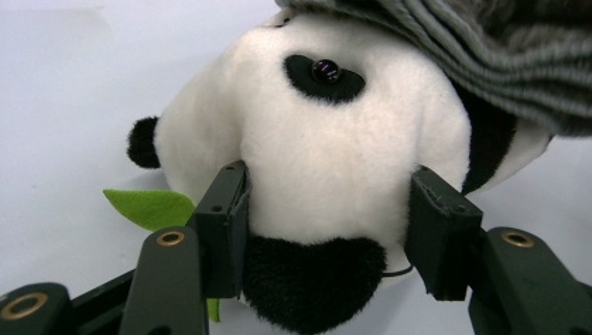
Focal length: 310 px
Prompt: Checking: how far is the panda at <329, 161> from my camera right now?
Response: 8.2 cm

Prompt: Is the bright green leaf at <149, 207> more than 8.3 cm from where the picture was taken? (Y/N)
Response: Y

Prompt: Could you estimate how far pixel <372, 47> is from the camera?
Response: 10.7 cm

